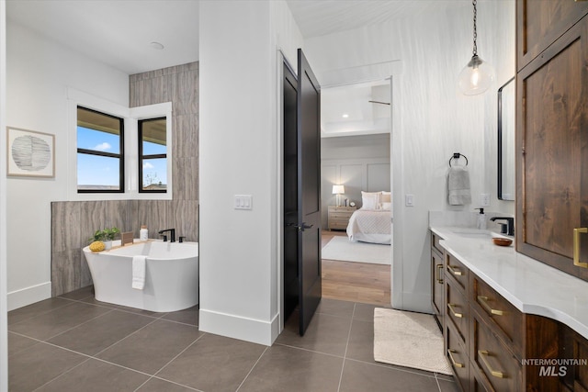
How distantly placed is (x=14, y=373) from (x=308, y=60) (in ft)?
11.7

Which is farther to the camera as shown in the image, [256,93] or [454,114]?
[454,114]

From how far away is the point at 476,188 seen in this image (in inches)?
96.5

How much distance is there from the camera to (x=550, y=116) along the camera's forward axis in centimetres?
115

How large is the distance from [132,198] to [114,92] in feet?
4.94

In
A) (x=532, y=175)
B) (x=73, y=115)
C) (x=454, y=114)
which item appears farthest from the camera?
(x=73, y=115)

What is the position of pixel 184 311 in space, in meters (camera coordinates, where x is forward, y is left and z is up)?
(2.61, 1.10, -1.16)

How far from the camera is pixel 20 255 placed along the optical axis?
2646 millimetres

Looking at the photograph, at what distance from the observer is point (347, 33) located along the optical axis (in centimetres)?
281

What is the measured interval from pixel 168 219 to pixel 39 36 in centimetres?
244

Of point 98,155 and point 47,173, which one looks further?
point 98,155

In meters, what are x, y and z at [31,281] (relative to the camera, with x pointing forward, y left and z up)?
(2.73, 2.75, -0.90)

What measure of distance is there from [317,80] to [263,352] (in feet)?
8.59

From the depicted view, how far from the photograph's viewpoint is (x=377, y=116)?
659 centimetres

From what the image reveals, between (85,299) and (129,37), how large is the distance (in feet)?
9.67

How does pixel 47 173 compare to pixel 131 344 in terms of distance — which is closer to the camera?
pixel 131 344

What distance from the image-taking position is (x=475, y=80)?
2.01 metres

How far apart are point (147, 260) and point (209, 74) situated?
183 centimetres

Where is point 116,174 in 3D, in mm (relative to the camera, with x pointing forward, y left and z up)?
(3770, 2568, 305)

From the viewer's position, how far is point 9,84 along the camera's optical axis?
2.56m

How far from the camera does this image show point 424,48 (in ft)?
8.45

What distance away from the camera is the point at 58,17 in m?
2.59

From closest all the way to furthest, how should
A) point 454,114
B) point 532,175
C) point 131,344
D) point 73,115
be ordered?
point 532,175 < point 131,344 < point 454,114 < point 73,115
